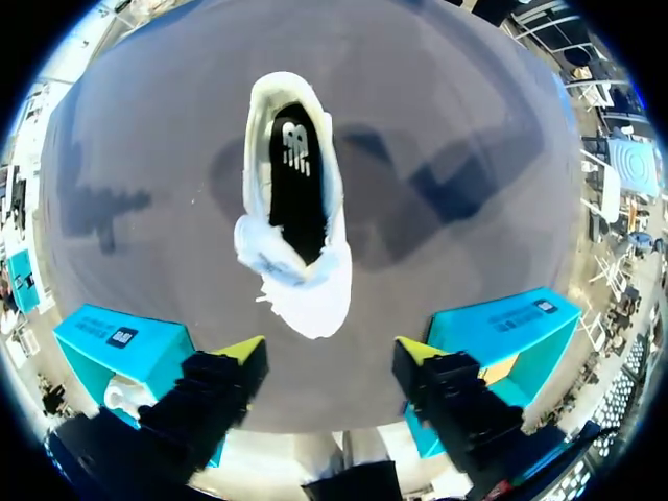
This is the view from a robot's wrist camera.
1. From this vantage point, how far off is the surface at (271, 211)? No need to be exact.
237 millimeters
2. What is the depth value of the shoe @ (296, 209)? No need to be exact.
236 millimeters
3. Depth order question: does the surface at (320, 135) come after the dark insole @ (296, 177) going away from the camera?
no
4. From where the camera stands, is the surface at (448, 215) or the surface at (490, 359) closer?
the surface at (490, 359)
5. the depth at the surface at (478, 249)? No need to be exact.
302 millimeters
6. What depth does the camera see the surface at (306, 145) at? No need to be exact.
205 millimeters
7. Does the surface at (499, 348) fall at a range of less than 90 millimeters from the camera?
no
